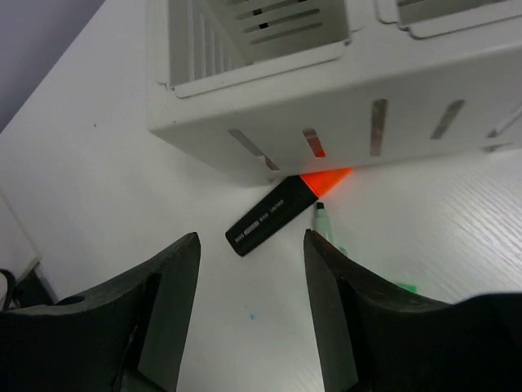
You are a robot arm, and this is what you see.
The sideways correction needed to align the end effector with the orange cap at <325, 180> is 0.049 metres to the right.
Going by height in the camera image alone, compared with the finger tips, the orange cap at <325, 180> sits higher.
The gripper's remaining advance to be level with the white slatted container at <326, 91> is 0.024 metres.
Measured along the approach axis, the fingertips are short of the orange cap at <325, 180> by 0.074 metres.
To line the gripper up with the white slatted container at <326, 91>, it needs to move 0.029 metres to the right.
